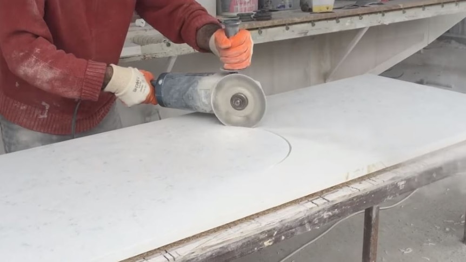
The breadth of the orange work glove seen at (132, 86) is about 0.1 m.
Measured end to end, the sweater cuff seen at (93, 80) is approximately 0.1 m.
